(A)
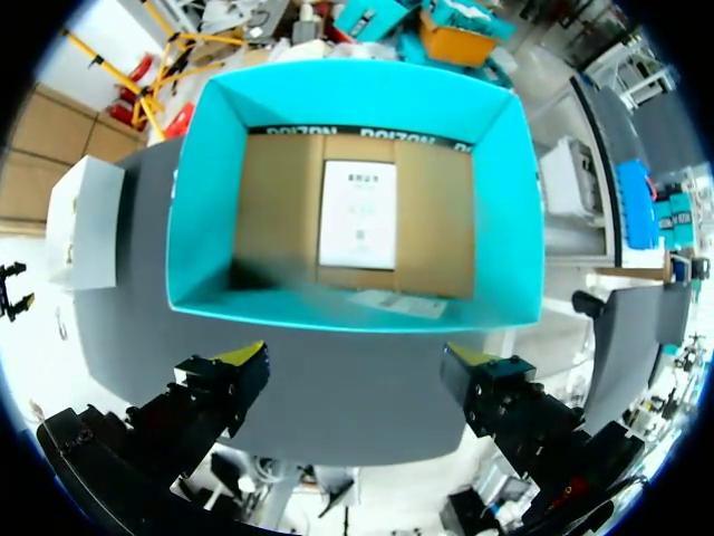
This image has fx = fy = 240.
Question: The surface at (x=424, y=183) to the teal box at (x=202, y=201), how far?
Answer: 0.318 metres

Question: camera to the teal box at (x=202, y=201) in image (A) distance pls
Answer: 0.243 metres

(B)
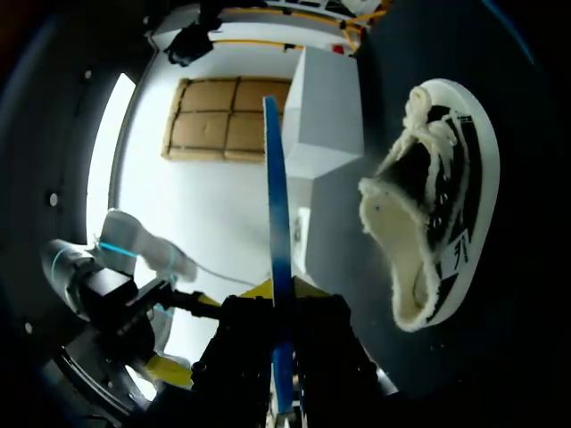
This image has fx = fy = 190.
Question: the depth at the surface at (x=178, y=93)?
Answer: 1.301 metres

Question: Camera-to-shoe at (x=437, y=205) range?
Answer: 0.093 metres

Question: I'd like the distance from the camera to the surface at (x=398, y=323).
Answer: 0.146 metres

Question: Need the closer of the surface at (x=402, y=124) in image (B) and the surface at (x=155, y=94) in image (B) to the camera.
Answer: the surface at (x=402, y=124) in image (B)

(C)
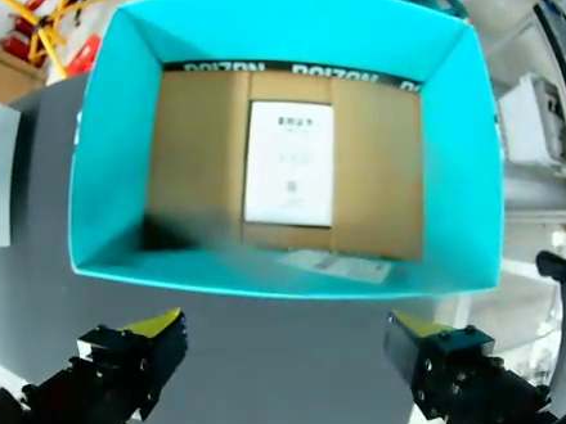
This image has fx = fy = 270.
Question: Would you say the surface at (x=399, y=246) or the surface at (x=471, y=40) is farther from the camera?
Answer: the surface at (x=399, y=246)

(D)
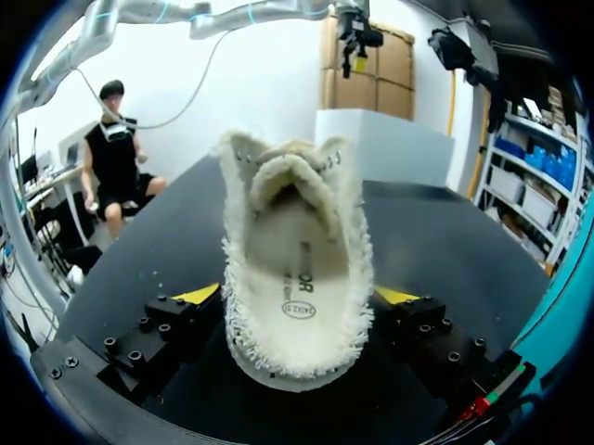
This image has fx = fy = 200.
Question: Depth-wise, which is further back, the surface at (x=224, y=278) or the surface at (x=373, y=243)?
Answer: the surface at (x=373, y=243)

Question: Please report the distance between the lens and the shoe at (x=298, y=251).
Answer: 0.133 metres

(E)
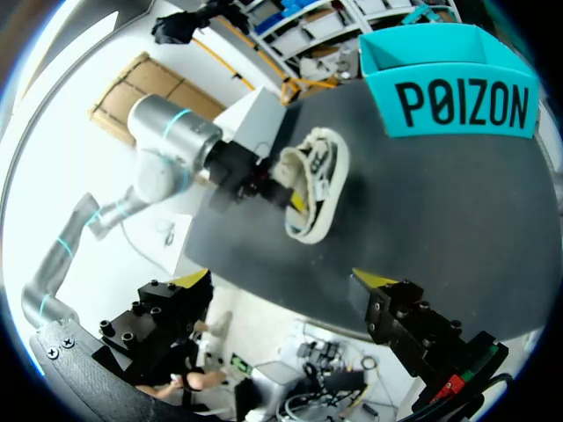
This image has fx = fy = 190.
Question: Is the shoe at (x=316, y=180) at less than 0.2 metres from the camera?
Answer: no

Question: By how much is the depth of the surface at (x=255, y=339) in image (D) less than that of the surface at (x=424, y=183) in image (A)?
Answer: 0.280 metres

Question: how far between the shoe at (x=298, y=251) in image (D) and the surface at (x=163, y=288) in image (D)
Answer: 0.109 metres

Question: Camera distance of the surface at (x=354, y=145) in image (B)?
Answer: 0.357 metres

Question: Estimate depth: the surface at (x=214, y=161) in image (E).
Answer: 0.280 metres

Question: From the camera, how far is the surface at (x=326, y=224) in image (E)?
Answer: 0.331 metres

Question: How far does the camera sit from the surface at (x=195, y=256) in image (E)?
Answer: 0.641 metres

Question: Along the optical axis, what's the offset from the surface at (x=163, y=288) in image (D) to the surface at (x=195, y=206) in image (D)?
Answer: 0.121 metres

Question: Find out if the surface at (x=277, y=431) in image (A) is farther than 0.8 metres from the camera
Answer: no

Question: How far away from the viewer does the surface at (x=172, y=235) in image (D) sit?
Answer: 0.180 metres

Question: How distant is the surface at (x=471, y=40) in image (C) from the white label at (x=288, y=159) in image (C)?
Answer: 0.276 metres

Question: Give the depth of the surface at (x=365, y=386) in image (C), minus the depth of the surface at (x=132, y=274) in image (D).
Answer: 0.221 metres

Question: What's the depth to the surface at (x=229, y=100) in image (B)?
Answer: 1.365 metres

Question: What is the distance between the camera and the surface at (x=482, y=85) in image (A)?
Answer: 0.192 metres

